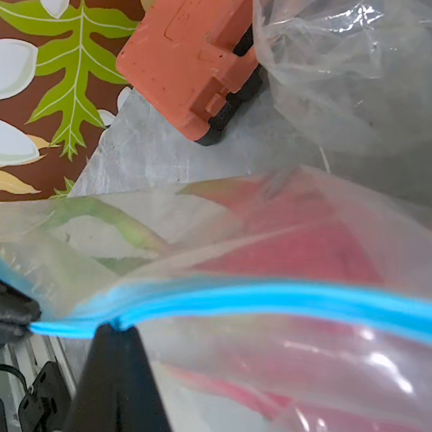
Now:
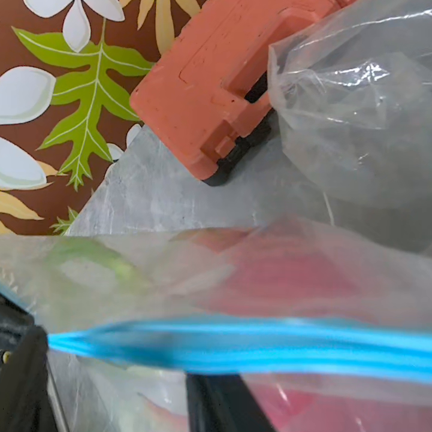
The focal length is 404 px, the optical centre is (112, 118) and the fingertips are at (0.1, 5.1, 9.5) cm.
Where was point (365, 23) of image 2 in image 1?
out of view
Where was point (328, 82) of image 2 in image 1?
[317, 30]
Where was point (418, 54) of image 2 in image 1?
out of view
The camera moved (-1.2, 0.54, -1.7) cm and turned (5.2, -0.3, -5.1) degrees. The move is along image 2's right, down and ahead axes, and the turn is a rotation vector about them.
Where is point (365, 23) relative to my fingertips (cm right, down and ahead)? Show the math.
Same point in image 1: out of view, so can't triangulate
Depth ≈ 23.8 cm
Right of the camera ≈ 14.9 cm
Down from the camera ≈ -5.2 cm
From the fingertips = (right, down, depth) - fingertips = (14.9, -5.2, 23.8) - (0.1, 5.1, 9.5) = (14.8, -10.3, 14.3) cm
Would closing now pinch that exact spot? no
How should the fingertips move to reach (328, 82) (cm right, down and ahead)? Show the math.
Same point in image 1: (317, 30)
Lens distortion: small
Corrected for the turn = (317, 30) rotated by (-5.2, 0.3, 5.1) degrees = (322, 86)
Parallax in x = 322 - 328 = -6 px, too small to triangulate
Depth ≈ 24.4 cm
Right of the camera ≈ 13.0 cm
Down from the camera ≈ -2.0 cm
From the fingertips = (right, down, depth) - fingertips = (13.0, -2.0, 24.4) - (0.1, 5.1, 9.5) = (12.9, -7.1, 14.9) cm
Would closing now pinch that exact spot? no
